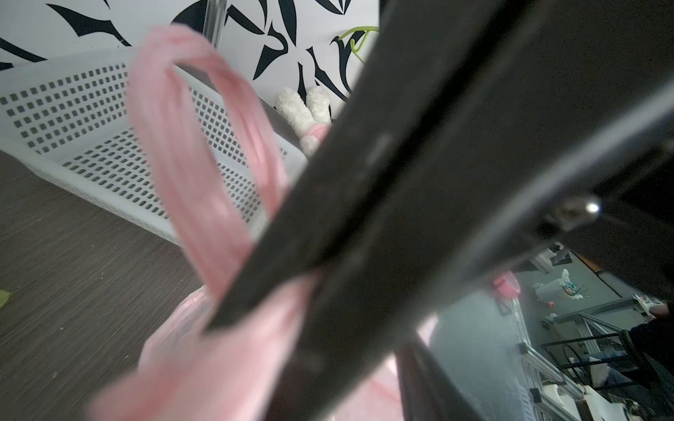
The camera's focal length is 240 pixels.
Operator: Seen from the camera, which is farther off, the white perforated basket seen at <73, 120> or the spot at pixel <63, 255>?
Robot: When the white perforated basket seen at <73, 120> and the spot at pixel <63, 255> are compared by camera distance, the farther is the white perforated basket seen at <73, 120>.
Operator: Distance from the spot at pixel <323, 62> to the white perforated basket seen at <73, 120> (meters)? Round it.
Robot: The straight-line distance between the white perforated basket seen at <73, 120> and the spot at pixel <323, 62> is 0.53 meters.
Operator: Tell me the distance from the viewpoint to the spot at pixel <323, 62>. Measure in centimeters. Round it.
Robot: The camera sees the spot at pixel <323, 62> at a depth of 66 centimeters.
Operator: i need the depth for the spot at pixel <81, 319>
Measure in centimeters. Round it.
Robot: The camera is separated from the spot at pixel <81, 319> by 27 centimeters.
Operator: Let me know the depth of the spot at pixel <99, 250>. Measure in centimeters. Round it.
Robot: The spot at pixel <99, 250> sits 31 centimeters from the camera.
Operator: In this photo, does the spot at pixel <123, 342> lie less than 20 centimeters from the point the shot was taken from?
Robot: No
